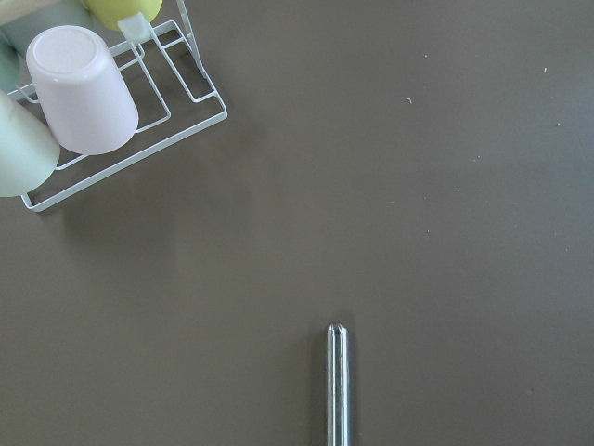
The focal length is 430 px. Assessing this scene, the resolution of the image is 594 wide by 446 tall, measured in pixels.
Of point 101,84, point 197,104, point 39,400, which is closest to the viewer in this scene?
point 101,84

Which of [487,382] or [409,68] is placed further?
[409,68]

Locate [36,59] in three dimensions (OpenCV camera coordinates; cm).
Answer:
(-18.8, -12.0, 31.0)

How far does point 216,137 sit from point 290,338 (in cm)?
23.0

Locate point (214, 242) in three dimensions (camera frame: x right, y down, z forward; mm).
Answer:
(-86, 18, 449)

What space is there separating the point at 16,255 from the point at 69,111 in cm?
19.2

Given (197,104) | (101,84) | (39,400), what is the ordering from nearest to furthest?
(101,84) → (39,400) → (197,104)

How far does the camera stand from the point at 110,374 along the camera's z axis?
1.359 ft

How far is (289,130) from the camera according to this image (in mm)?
483

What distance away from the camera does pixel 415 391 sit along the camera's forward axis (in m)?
0.427

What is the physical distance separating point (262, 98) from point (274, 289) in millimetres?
216

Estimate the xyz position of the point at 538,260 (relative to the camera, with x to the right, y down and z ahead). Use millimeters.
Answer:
(260, 38, 465)

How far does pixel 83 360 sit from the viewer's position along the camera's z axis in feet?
1.364

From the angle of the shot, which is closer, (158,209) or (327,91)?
(158,209)

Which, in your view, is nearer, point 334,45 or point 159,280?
point 159,280

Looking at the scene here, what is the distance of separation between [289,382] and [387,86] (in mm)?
344

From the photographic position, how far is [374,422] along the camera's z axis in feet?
1.371

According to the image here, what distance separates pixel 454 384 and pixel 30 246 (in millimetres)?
450

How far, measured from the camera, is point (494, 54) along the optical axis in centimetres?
52.1

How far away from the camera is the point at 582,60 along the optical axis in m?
0.526

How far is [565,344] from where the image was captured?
1.462ft

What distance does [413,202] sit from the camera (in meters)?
0.472

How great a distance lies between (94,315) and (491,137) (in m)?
0.469
